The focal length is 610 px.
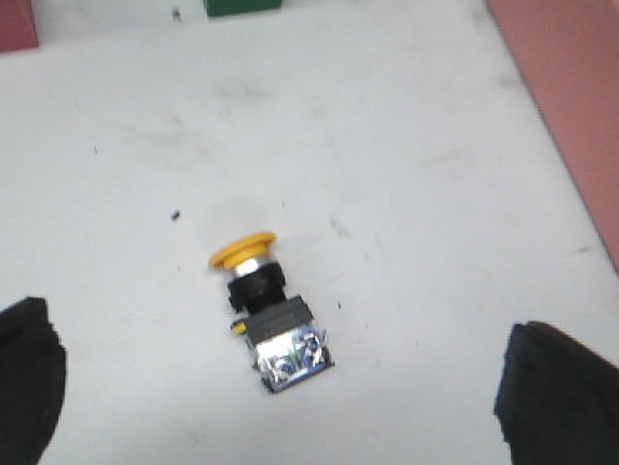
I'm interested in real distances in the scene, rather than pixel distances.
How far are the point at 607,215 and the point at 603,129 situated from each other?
0.050 meters

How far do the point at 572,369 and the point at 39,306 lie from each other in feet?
0.245

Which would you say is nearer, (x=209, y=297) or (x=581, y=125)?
(x=209, y=297)

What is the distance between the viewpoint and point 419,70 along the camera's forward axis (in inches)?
15.26

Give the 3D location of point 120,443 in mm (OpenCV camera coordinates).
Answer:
(-90, 100, 294)

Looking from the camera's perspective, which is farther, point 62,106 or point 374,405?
point 62,106

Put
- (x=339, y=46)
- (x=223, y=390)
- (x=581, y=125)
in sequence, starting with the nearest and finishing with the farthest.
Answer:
(x=223, y=390), (x=581, y=125), (x=339, y=46)

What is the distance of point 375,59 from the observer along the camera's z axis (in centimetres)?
38.6

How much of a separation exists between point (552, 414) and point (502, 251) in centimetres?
27.9

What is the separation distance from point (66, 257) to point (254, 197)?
10.4 cm

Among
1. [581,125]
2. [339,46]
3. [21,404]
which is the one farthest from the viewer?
[339,46]

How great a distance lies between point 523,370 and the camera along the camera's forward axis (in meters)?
0.094

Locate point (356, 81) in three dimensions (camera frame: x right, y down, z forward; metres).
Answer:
(0.029, -0.094, 0.378)

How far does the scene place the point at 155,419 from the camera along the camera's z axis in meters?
0.300

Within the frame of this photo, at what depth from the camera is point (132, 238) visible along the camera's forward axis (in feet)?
1.068

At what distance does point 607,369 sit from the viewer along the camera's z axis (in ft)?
0.264

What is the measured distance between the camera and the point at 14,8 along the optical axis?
31.4 centimetres

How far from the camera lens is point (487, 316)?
34.2 cm

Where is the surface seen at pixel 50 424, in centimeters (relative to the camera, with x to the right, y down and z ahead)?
(-4.0, 2.9, 9.4)

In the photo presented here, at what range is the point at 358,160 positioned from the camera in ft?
1.184

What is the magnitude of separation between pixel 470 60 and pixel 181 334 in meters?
0.250

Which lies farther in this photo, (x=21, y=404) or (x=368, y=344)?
(x=368, y=344)
